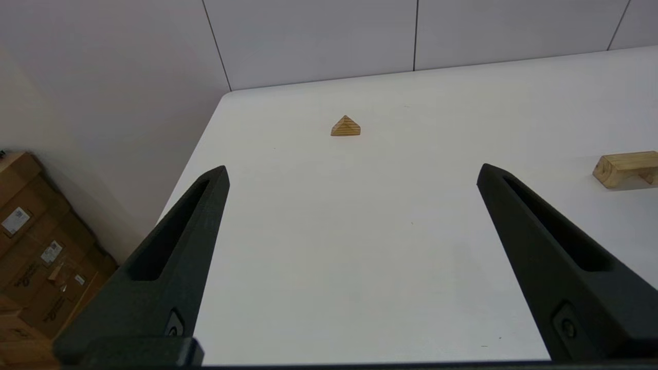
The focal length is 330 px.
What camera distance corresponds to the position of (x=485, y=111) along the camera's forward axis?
1.823 ft

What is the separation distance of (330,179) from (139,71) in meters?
0.530

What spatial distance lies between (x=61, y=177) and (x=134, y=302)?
1.158m

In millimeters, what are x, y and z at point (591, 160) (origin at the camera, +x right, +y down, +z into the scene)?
(345, -39, 440)

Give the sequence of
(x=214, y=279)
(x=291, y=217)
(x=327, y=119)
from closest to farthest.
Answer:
1. (x=214, y=279)
2. (x=291, y=217)
3. (x=327, y=119)

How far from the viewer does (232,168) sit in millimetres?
501

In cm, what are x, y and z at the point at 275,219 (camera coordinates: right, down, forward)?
(-7.2, 3.8, 41.2)

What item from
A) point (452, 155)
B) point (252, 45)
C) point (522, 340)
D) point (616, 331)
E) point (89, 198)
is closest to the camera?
point (616, 331)

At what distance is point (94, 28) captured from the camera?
0.640 meters

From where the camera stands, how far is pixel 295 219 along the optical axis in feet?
1.347

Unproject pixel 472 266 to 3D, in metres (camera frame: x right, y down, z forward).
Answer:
(0.141, 0.079, 0.337)

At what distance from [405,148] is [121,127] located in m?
0.688

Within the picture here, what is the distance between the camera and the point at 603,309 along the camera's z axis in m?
0.065

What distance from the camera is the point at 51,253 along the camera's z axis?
0.970m

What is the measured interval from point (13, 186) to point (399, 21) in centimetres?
102.5

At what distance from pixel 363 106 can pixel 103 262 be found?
1.135m

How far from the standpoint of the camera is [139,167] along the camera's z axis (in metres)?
0.869

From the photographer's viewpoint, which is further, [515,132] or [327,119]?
[327,119]

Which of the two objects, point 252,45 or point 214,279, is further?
point 252,45

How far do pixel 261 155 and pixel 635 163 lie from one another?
1.573 ft

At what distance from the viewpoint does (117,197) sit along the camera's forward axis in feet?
3.089

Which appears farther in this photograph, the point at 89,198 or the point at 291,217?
the point at 89,198

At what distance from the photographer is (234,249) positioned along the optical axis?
38.3cm
